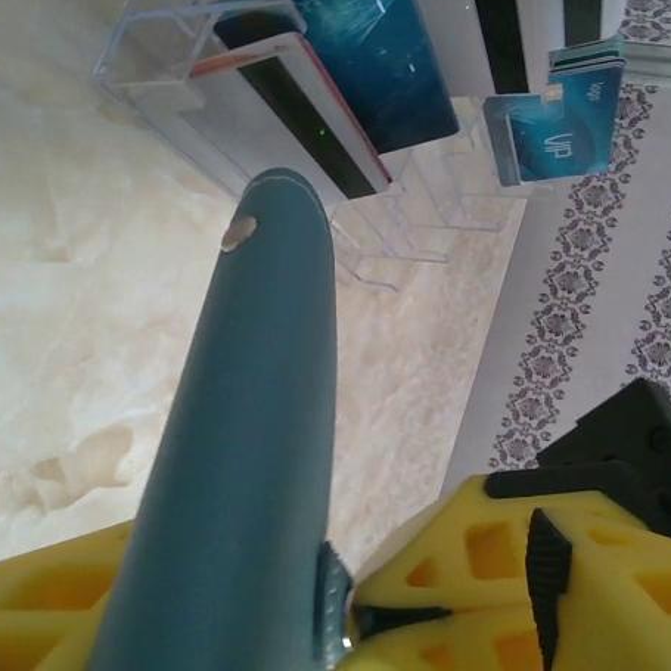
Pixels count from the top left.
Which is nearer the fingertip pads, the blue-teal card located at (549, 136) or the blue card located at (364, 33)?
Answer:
blue card
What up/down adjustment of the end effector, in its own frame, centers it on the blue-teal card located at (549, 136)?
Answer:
32 mm up
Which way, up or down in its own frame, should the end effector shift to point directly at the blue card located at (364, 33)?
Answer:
up
